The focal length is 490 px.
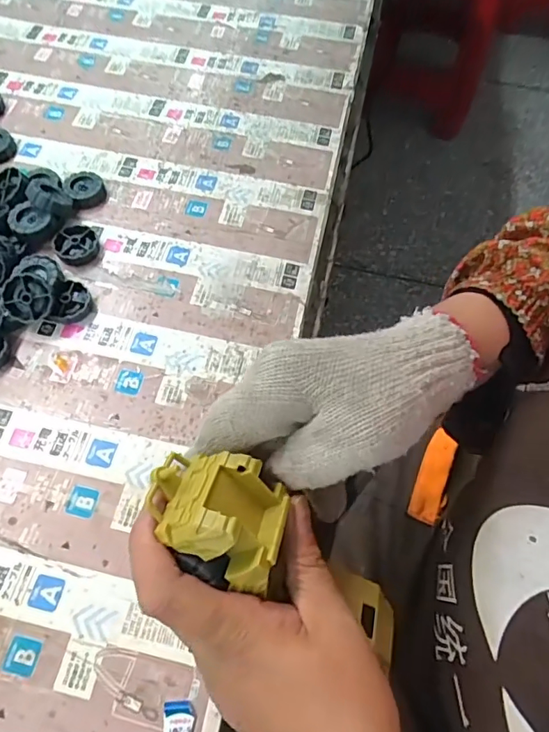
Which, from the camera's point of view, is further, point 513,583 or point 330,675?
point 513,583

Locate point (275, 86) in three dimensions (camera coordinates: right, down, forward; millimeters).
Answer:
(1, -314, 540)

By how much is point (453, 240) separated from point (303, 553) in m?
1.215

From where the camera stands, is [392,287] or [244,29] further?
[392,287]

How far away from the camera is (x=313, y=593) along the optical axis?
0.245 meters

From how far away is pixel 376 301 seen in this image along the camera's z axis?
4.004 feet

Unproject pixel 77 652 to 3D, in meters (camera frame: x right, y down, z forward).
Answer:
(-0.124, 0.179, 0.316)

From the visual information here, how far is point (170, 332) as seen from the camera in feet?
1.366

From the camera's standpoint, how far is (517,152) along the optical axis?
1356 millimetres

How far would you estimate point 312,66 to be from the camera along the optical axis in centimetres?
55.1

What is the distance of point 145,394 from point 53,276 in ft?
0.428

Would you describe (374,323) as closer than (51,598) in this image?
No

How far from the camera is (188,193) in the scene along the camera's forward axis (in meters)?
0.481

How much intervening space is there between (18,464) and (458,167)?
4.313 ft

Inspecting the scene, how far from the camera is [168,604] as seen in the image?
0.720ft

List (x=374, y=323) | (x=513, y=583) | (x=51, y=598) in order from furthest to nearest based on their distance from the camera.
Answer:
(x=374, y=323) → (x=51, y=598) → (x=513, y=583)

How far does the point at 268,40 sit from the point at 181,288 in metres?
0.358

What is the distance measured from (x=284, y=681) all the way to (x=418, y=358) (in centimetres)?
15.9

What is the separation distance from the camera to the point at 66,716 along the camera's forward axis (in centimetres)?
30.3

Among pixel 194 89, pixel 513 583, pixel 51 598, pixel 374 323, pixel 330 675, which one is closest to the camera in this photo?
pixel 330 675

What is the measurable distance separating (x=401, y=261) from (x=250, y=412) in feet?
3.652

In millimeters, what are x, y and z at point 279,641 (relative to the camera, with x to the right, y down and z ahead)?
(2, 122, 225)

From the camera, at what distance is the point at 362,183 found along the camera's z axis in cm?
127.1
